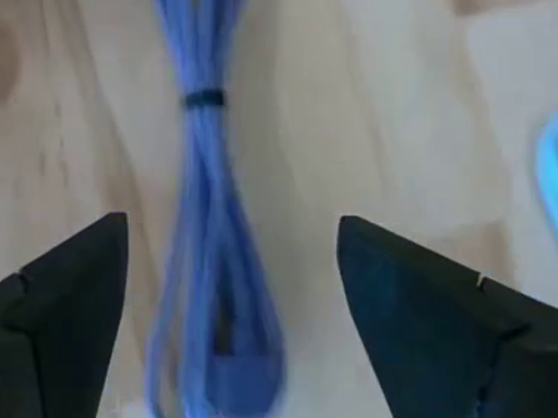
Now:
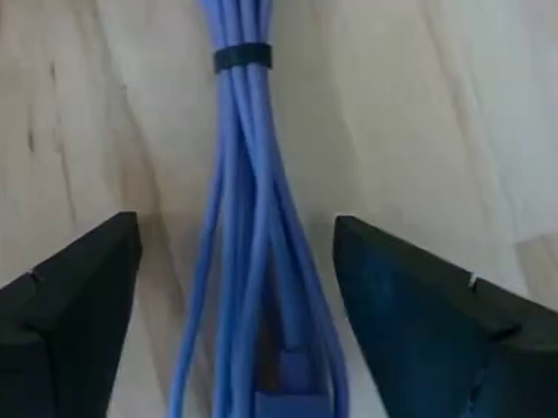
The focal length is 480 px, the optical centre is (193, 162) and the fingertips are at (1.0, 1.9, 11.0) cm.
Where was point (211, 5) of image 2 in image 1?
[180, 60]
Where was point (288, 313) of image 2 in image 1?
[238, 297]
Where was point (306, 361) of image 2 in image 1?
[252, 333]
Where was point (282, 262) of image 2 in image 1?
[234, 258]
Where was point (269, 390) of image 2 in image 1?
[218, 350]
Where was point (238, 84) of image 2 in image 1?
[198, 120]
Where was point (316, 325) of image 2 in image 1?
[260, 307]
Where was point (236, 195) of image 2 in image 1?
[197, 204]
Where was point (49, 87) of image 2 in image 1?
[55, 121]
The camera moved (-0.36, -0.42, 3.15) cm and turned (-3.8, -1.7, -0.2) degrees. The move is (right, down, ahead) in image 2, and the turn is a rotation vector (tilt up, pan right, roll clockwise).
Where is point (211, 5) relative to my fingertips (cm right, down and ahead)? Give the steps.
Same point in image 1: (180, 60)
Lens distortion: small, but the shift is too small to rely on once the turn is undone
Depth ~ 10.3 cm
Right of the camera = (x - centre x) * depth / focal length = (211 - 193) * 10.3 / 480 = 0.4 cm
Down from the camera = (y - centre y) * depth / focal length = (5 - 162) * 10.3 / 480 = -3.4 cm
Offset = (right, down, depth) - fingertips = (0.4, -3.4, 10.3) - (1.0, 1.9, 11.0) = (-0.6, -5.3, -0.7) cm
Would the fingertips close on that exact spot? no
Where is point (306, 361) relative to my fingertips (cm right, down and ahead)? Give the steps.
Same point in image 1: (252, 333)
Lens distortion: small
With the camera's turn undone = (252, 333) rotated by (3.8, 1.7, 0.2) degrees = (265, 299)
Shift in y = 299 - 361 = -62 px
Pixels from centre = 299 - 162 = 137 px
Depth = (focal length * move down - pixels from centre * move ahead) / shift = (480 * (-0.42) - 137 * 3.15) / (-62) = (-201.6 - 431.55) / (-62) = -633.15 / (-62) = 10.2 cm
Right of the camera = (x - centre x) * depth / focal length = (306 - 193) * 10.2 / 480 = 2.4 cm
Down from the camera = (y - centre y) * depth / focal length = (361 - 162) * 10.2 / 480 = 4.2 cm
Offset = (right, down, depth) - fingertips = (2.4, 4.2, 10.2) - (1.0, 1.9, 11.0) = (1.4, 2.3, -0.8) cm
Would the fingertips close on that exact spot? no
